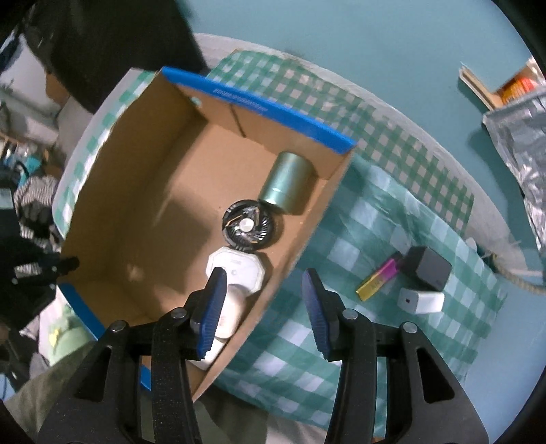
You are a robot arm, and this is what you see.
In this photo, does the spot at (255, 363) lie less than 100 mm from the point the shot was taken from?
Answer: No
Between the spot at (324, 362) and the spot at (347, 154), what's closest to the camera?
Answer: The spot at (347, 154)
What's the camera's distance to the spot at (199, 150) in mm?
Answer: Approximately 276 mm
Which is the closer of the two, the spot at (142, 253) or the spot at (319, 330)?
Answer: The spot at (319, 330)
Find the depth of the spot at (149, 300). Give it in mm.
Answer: Approximately 263 mm
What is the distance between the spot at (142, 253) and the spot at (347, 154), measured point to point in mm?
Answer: Approximately 291 mm
